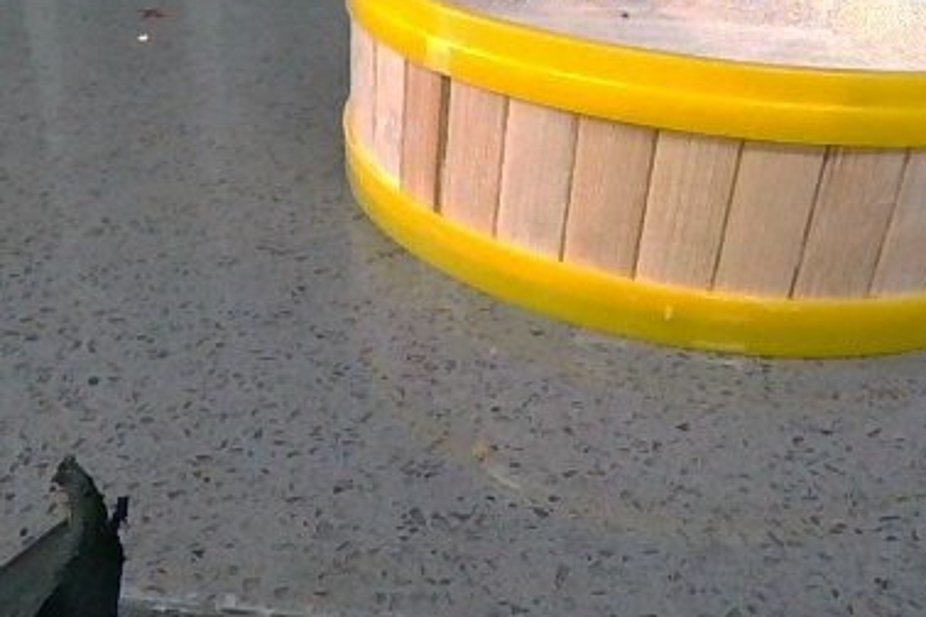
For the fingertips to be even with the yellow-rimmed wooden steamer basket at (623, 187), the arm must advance 127 millimeters.
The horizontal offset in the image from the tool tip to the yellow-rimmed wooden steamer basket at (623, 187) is 34 millimeters to the right.
